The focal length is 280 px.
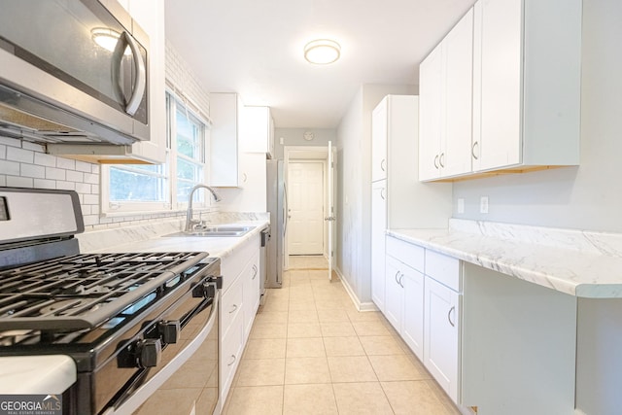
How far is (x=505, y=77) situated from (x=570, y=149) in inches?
18.8

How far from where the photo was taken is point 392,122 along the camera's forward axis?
2.45 m

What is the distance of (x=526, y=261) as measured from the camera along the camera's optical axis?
1.10 metres

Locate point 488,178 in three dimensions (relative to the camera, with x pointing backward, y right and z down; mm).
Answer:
(-1958, 1255, -206)

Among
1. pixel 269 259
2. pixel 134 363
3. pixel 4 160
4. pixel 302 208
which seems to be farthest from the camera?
pixel 302 208

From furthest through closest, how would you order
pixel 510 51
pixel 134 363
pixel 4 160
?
pixel 510 51
pixel 4 160
pixel 134 363

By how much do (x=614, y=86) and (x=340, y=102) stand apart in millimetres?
2621

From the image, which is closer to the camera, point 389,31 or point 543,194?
point 543,194

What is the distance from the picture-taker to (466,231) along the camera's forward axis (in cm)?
214

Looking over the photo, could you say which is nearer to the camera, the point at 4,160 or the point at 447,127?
the point at 4,160

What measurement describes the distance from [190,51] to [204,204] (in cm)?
152

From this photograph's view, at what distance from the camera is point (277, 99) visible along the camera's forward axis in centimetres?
342

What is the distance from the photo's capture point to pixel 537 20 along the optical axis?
4.40 feet

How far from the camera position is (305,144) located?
4.71m

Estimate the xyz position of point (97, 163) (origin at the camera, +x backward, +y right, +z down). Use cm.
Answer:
(-139, -108, -22)

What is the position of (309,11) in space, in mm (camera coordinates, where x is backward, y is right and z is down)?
(-1834, -10, -1301)

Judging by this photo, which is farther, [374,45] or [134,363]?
[374,45]

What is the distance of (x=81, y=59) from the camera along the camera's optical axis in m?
0.79

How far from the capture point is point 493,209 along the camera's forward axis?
1.90 m

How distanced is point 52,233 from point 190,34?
5.84 ft

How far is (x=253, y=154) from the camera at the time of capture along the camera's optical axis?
3.68 meters

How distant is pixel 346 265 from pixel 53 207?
3.27m

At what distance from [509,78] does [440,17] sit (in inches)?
30.7
